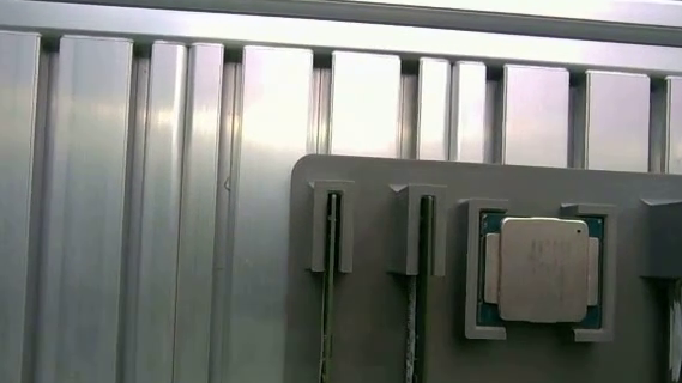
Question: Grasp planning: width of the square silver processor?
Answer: Approx. 3.8 centimetres.

